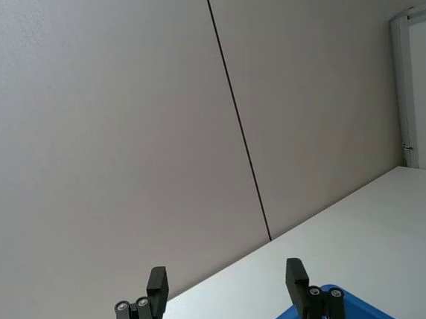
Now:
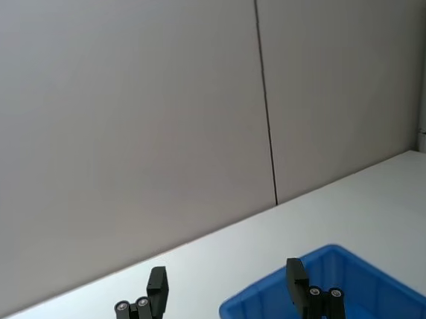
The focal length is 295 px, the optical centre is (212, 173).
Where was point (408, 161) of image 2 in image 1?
[398, 178]
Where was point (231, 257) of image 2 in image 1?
[227, 306]
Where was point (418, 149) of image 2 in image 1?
[406, 164]
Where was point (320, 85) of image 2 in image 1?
[297, 115]
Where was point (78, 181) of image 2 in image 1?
[56, 244]
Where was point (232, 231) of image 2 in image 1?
[226, 275]
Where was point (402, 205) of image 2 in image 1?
[398, 227]
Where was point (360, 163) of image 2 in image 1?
[350, 185]
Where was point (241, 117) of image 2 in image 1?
[221, 156]
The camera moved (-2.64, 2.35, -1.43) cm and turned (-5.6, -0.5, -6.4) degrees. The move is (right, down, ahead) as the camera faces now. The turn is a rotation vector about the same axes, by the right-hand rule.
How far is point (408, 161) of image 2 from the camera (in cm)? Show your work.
In image 1: (398, 178)
Lens distortion: small
Without the rotation = (398, 178) rotated by (5.6, 0.5, 6.4) degrees = (401, 170)
Disparity in y = 170 - 161 = 9 px, too small to triangulate
Depth ~ 71.7 cm
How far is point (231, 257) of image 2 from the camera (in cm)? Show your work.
In image 1: (227, 306)
Lens distortion: small
Without the rotation = (227, 306) rotated by (5.6, 0.5, 6.4) degrees = (216, 274)
Disparity in y = 274 - 257 = 17 px
Pixels from centre = 274 - 173 = 101 px
Depth = (focal length * move down - pixels from centre * move ahead) / disparity = (295 * 2.35 - 101 * (-1.43)) / 17 = (693.25 - (-144.43)) / 17 = 837.68 / 17 = 49.3 cm
